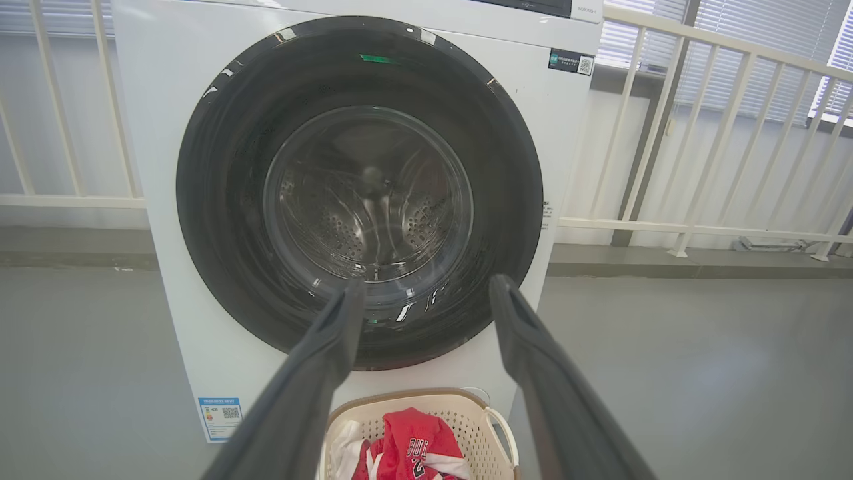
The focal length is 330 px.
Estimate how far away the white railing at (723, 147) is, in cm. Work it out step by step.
Actual size ~ 93.7 cm
Opposite edges: (705, 234), (746, 42)
Apparent size = sqrt((746 - 705)**2 + (234 - 42)**2) = 196 px
Distance = focal length * actual size / apparent size = 330 * 93.7 / 196 = 157.8 cm
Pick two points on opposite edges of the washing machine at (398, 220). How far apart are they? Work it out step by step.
Actual size ~ 59.6 cm
Opposite edges: (149, 220), (556, 220)
Apparent size = 556 - 149 = 407 px
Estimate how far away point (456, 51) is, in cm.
36.7
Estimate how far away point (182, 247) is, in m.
0.450
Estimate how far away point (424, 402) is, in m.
0.614
